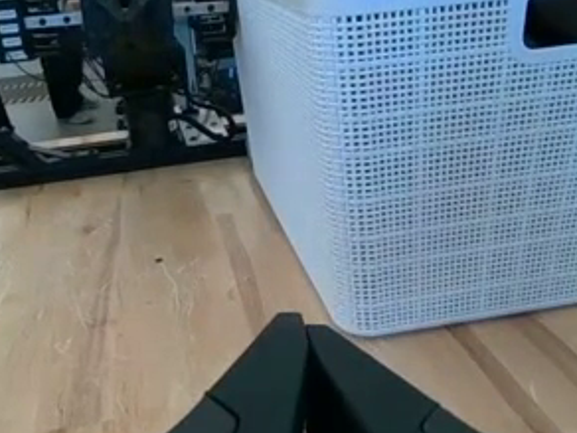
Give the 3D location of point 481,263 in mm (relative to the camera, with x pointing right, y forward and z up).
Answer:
(114, 390, -29)

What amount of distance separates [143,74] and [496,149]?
0.45 m

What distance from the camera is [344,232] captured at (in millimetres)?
363

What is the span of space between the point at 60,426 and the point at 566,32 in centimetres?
34.1

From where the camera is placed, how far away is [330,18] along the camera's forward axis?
30.3cm

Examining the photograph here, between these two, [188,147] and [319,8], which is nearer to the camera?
[319,8]

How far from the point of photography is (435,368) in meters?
0.37

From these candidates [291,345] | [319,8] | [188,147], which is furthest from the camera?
[188,147]

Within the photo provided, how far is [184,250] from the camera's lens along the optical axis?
53.4 cm

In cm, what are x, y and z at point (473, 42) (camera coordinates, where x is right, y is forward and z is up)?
(8.9, 32.3, 8.4)

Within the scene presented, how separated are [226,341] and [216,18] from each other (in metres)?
0.30

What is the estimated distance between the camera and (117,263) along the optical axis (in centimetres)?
51.7

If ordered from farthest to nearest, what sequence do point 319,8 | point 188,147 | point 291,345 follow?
point 188,147, point 319,8, point 291,345

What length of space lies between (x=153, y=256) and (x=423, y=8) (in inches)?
12.24

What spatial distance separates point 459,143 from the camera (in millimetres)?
348

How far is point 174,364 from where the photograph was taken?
1.267ft

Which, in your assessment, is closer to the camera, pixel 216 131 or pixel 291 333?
pixel 291 333

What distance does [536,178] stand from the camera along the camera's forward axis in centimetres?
37.0

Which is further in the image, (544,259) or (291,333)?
(544,259)

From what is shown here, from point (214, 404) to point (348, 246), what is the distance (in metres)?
0.30

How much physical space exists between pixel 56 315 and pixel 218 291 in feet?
0.39

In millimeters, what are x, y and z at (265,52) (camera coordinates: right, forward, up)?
(-17, 447, 112)

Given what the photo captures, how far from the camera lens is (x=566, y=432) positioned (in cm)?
32.0
